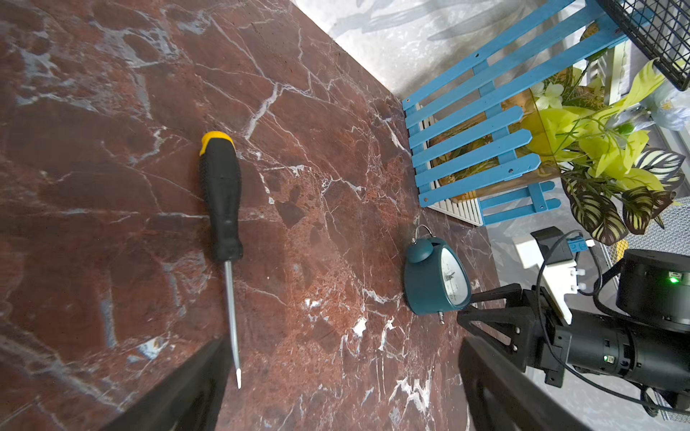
Up or down relative to the camera picture to get the arm pointing at the screwdriver? Answer: Move up in the image.
Is the dark-teal twin-bell alarm positioned less than 400 millimeters from the arm's fingertips? True or false? Answer: true
Along the tool's pointing axis, how far past the tip is the screwdriver? Answer: Around 99 millimeters forward.
Is the screwdriver left or right of the gripper, and by how much? Answer: Just about 84 millimeters to the left.
